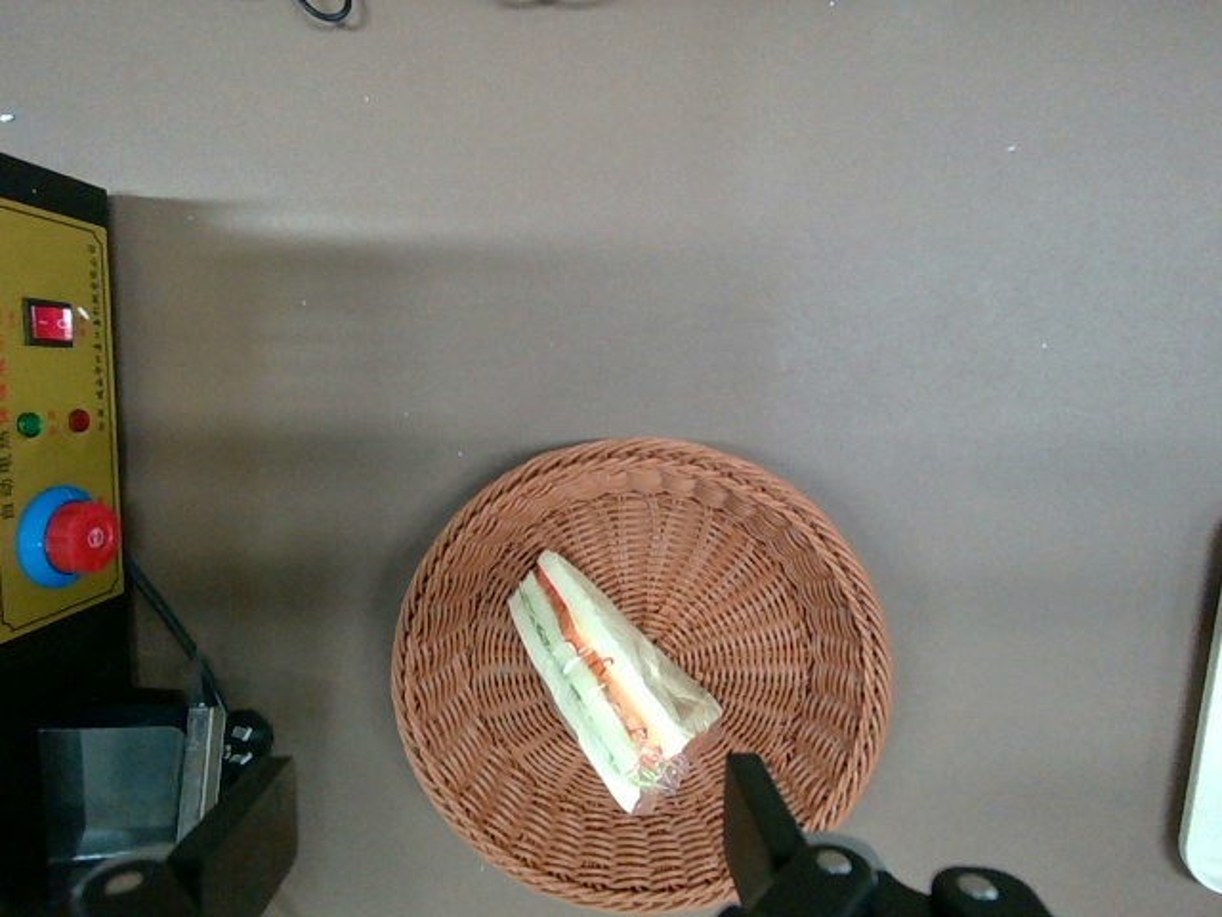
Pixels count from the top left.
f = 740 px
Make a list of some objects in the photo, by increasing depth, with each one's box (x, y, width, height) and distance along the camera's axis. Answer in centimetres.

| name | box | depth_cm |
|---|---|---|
| wrapped sandwich | [508, 552, 214, 262] | 37.8 |
| yellow control box | [0, 197, 124, 447] | 40.3 |
| brown wicker basket | [391, 439, 499, 472] | 46.3 |

